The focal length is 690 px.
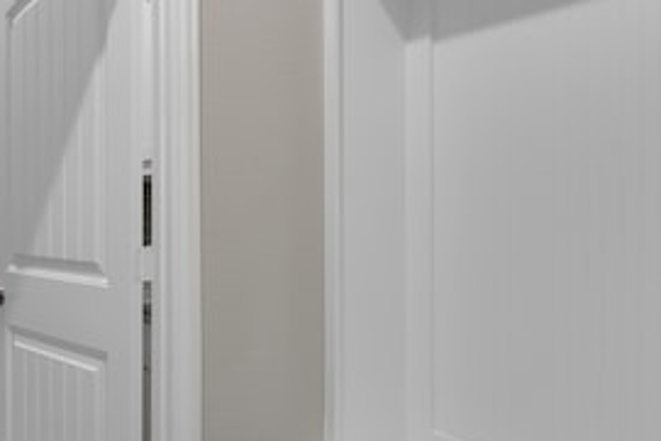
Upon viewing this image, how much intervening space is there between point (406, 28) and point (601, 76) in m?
0.56

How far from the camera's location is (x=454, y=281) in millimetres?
1870

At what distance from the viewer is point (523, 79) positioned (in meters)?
1.71

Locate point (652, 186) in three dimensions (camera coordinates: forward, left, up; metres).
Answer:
(1.51, -0.60, 0.07)

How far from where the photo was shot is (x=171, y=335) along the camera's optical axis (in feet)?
5.11

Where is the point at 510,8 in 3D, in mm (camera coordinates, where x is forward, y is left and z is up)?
(1724, -395, 494)

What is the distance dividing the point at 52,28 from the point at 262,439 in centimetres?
125

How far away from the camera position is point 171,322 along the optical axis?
5.11ft

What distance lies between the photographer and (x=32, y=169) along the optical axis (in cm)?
191

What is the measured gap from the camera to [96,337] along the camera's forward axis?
1702 mm

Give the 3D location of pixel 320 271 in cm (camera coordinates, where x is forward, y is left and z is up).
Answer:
(183, 4, -13)

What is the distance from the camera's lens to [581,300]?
5.35 ft

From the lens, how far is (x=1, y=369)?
2.06m

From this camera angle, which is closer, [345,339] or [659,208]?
[659,208]

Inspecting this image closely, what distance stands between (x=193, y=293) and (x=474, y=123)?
0.81m

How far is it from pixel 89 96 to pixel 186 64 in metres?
0.35

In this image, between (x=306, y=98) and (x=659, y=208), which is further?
(x=306, y=98)

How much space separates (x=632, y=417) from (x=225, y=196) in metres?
0.95

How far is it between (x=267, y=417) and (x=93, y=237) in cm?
63

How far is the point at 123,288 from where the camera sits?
1.62 metres
